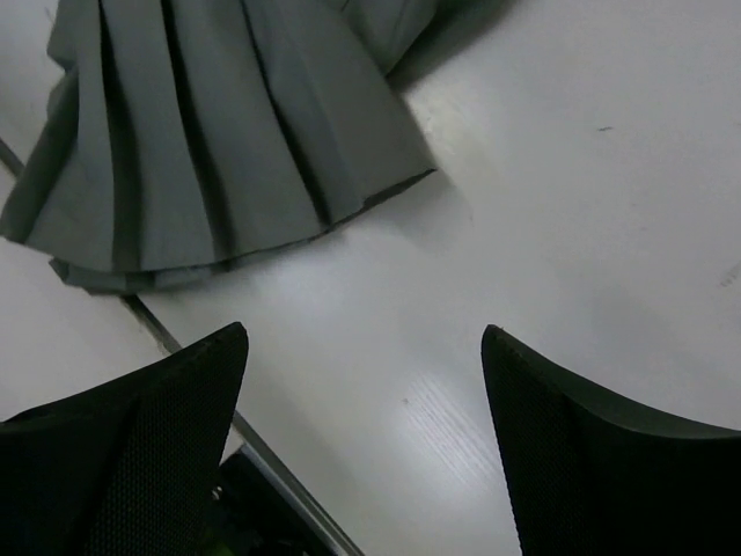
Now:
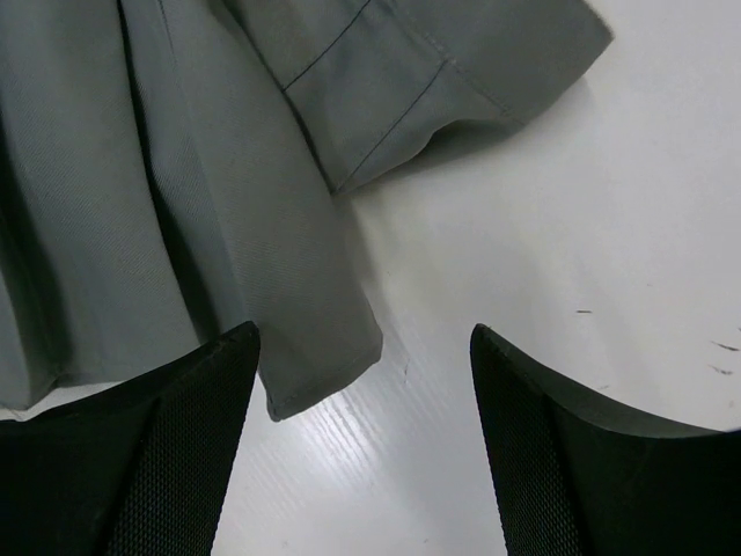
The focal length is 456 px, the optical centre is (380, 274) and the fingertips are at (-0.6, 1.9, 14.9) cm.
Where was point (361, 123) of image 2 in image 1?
[386, 10]
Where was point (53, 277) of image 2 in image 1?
[220, 183]
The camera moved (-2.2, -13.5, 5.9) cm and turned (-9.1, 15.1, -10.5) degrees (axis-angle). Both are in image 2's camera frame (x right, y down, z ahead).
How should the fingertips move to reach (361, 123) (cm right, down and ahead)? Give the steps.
In image 1: (386, 10)
Lens distortion: small
Corrected for the turn = (386, 10) rotated by (9.1, -15.1, 10.5) degrees = (320, -109)
Parallax in y = -109 - 123 = -232 px
Pixels from centre = -109 - 274 = -383 px
Depth = (focal length × move down - pixels from centre × move ahead) / parallax = (456 × (-13.5) - (-383) × 5.9) / (-232) = (-6156 - (-2259.7)) / (-232) = -3896.3 / (-232) = 16.8 cm
Right of the camera = (x - centre x) × depth / focal length = (361 - 380) × 16.8 / 456 = -0.7 cm
Down from the camera = (y - centre y) × depth / focal length = (123 - 274) × 16.8 / 456 = -5.6 cm
From the fingertips = (right, down, depth) - fingertips = (-0.7, -5.6, 16.8) - (-0.6, 1.9, 14.9) = (-0.1, -7.5, 1.9) cm
Between the fingers? no
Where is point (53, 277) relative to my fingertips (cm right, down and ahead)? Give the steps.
In image 1: (220, 183)
Lens distortion: small
Corrected for the turn = (220, 183) rotated by (9.1, -15.1, 10.5) degrees = (86, 39)
Parallax in y = 39 - 277 = -238 px
Pixels from centre = 39 - 274 = -235 px
Depth = (focal length × move down - pixels from centre × move ahead) / parallax = (456 × (-13.5) - (-235) × 5.9) / (-238) = (-6156 - (-1386.5)) / (-238) = -4769.5 / (-238) = 20.0 cm
Right of the camera ≈ -14.6 cm
Down from the camera ≈ 0.1 cm
From the fingertips = (right, down, depth) - fingertips = (-14.6, 0.1, 20.0) - (-0.6, 1.9, 14.9) = (-14.0, -1.8, 5.1) cm
Between the fingers? no
